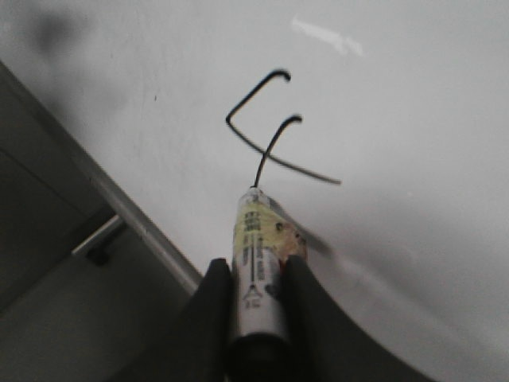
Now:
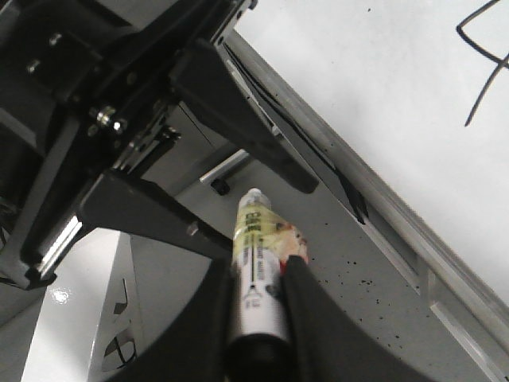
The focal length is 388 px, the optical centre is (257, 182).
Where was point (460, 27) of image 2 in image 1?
[229, 118]
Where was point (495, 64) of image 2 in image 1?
[261, 156]
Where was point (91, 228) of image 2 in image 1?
moved
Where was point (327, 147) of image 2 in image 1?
[143, 237]
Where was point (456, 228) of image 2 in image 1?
hidden
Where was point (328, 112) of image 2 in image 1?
[139, 199]
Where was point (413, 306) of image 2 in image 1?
hidden
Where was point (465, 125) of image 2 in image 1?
hidden
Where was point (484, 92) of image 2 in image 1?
[258, 182]
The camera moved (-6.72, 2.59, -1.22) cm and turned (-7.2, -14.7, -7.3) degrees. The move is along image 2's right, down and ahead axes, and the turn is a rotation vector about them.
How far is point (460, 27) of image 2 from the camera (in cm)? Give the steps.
Same point in image 1: (229, 118)
Lens distortion: small
Without the rotation = (229, 118) rotated by (7.2, 14.7, 7.3) degrees = (342, 68)
Parallax in x = 342 - 460 = -118 px
Pixels from centre = 342 - 257 = 85 px
Depth = (focal length * move right - pixels from centre * move ahead) / parallax = (388 * (-6.72) - 85 * (-1.22)) / (-118) = (-2607.36 - (-103.7)) / (-118) = -2503.66 / (-118) = 21.2 cm
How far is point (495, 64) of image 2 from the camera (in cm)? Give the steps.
Same point in image 1: (261, 156)
Lens distortion: small
Without the rotation = (261, 156) rotated by (7.2, 14.7, 7.3) degrees = (371, 112)
Parallax in x = 371 - 495 = -124 px
Pixels from centre = 371 - 257 = 114 px
Depth = (focal length * move right - pixels from centre * move ahead) / parallax = (388 * (-6.72) - 114 * (-1.22)) / (-124) = (-2607.36 - (-139.08)) / (-124) = -2468.28 / (-124) = 19.9 cm
